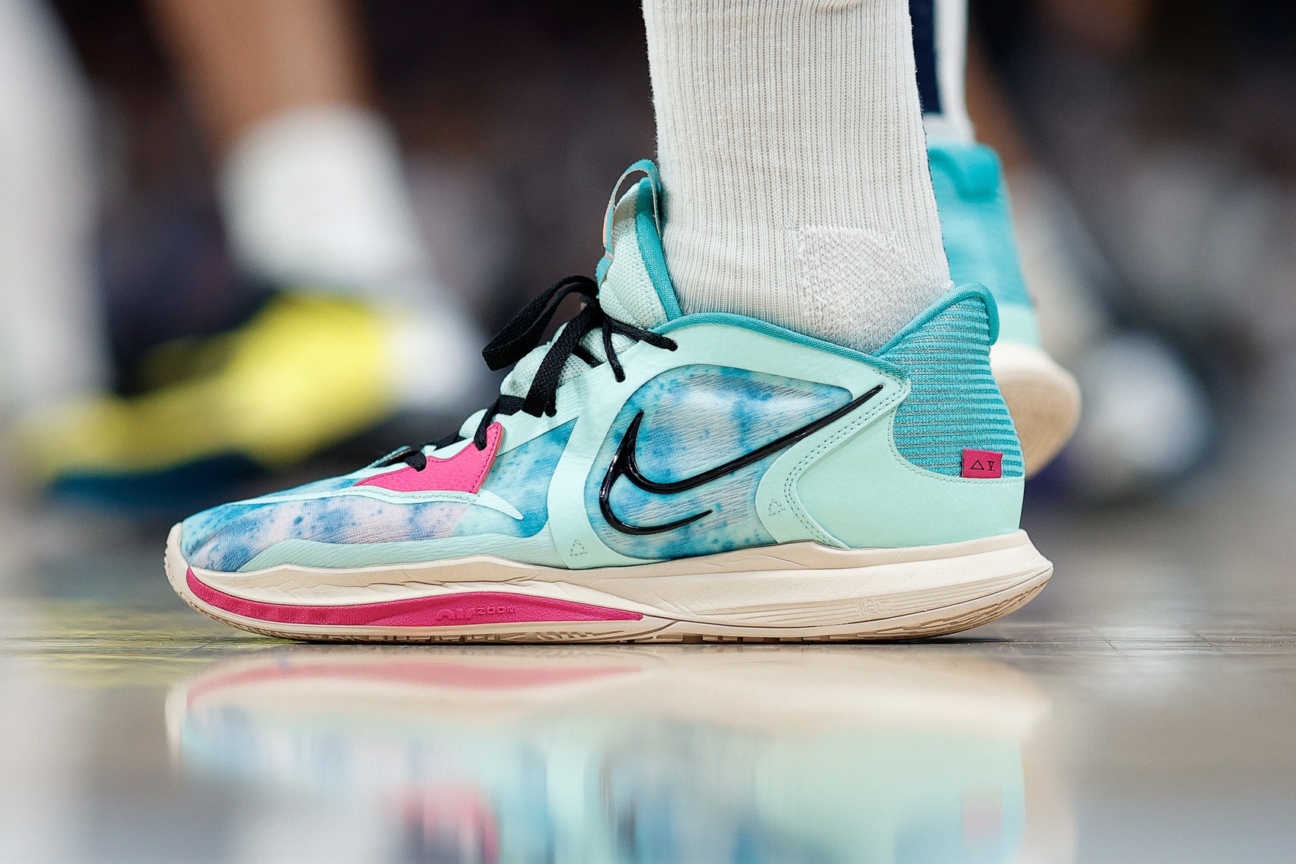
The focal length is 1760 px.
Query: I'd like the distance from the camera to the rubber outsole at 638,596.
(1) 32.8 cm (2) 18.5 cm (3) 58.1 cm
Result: 3
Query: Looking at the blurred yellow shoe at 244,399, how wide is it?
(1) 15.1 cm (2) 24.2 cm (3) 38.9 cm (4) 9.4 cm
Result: 4
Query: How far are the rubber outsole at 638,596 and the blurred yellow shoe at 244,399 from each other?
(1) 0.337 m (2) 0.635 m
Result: 2
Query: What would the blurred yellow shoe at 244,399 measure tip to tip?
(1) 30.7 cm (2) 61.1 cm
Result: 1
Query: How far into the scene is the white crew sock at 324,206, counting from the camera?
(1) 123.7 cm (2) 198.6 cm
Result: 1
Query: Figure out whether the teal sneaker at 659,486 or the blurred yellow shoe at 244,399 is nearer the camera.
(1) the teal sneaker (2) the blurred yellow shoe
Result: 1
